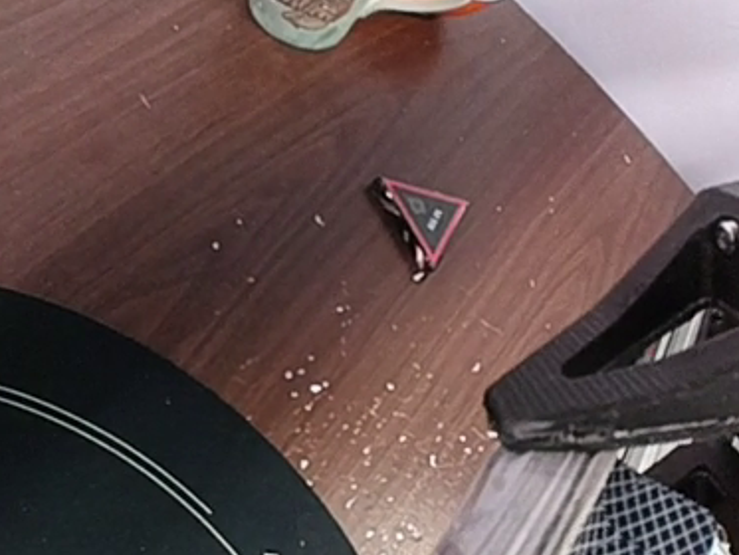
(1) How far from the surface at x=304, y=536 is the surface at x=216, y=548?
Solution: ~0.043 metres
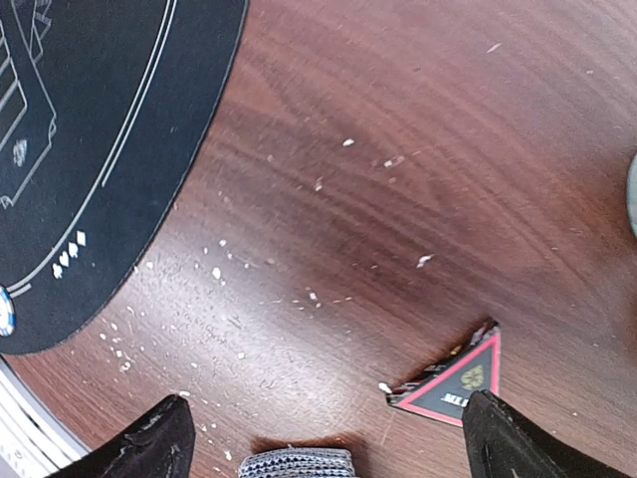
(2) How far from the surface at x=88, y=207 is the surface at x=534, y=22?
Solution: ~0.288 metres
